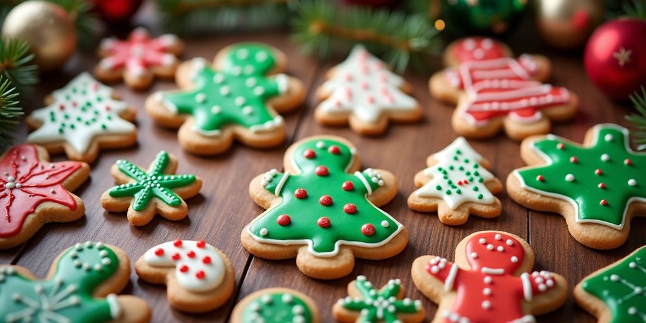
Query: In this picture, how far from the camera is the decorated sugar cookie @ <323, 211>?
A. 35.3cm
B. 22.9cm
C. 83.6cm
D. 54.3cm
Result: D.
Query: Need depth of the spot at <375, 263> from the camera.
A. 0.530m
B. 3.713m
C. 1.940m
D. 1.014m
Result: A.
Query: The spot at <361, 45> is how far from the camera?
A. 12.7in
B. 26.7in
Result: B.
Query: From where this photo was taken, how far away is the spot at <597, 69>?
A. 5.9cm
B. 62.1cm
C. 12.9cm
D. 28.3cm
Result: B.
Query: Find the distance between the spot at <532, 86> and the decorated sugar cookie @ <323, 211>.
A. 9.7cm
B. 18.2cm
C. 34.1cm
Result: B.
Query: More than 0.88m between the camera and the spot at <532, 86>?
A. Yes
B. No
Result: B.
